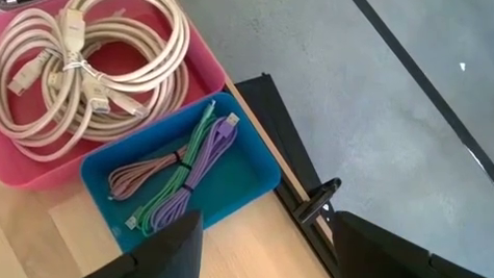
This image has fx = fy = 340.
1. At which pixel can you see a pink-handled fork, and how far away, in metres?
This photo doesn't show any pink-handled fork.
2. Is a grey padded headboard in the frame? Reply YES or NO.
NO
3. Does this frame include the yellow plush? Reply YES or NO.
NO
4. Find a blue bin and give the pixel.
(239, 173)
